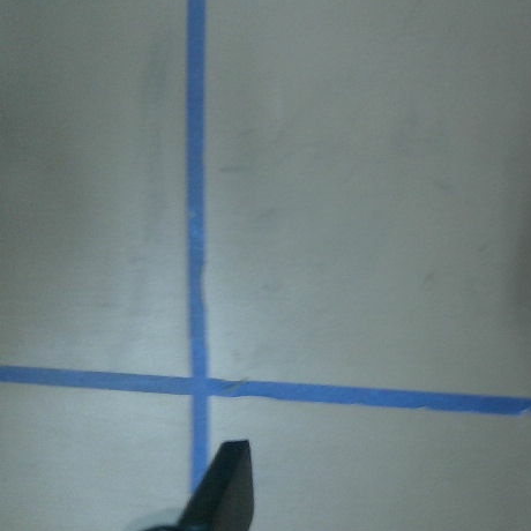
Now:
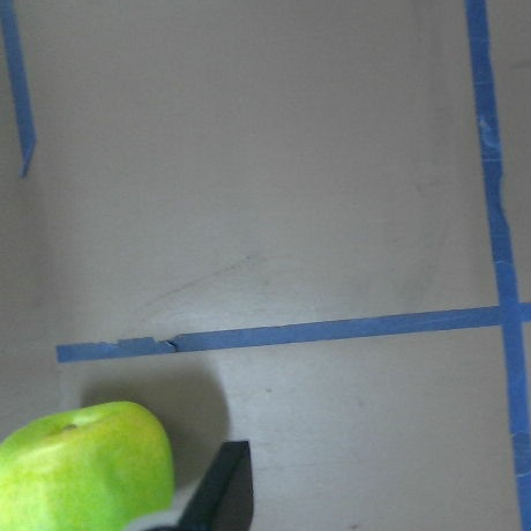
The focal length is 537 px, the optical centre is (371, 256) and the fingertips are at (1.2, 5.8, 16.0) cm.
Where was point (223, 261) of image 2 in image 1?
out of view
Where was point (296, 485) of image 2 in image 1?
out of view
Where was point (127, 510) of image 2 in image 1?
out of view
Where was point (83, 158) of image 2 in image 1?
out of view
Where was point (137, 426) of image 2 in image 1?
out of view
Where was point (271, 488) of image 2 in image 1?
out of view
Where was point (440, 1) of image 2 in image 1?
[166, 101]
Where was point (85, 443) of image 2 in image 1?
out of view
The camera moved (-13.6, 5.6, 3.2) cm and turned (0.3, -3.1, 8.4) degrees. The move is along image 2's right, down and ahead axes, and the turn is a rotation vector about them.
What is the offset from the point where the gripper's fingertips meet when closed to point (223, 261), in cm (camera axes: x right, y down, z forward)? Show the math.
In image 1: out of view, so can't triangulate
Depth ~ 28.3 cm
Right of the camera = (x - centre x) * depth / focal length = (223 - 371) * 28.3 / 537 = -7.8 cm
Down from the camera = (y - centre y) * depth / focal length = (261 - 256) * 28.3 / 537 = 0.3 cm
Offset = (right, down, depth) - fingertips = (-7.8, 0.3, 28.3) - (1.2, 5.8, 16.0) = (-9.0, -5.5, 12.3) cm
Between the fingers? no
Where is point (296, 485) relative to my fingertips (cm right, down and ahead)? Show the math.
In image 1: out of view, so can't triangulate
Depth ~ 29.3 cm
Right of the camera = (x - centre x) * depth / focal length = (296 - 371) * 29.3 / 537 = -4.1 cm
Down from the camera = (y - centre y) * depth / focal length = (485 - 256) * 29.3 / 537 = 12.5 cm
Offset = (right, down, depth) - fingertips = (-4.1, 12.5, 29.3) - (1.2, 5.8, 16.0) = (-5.3, 6.7, 13.3) cm
Between the fingers? no
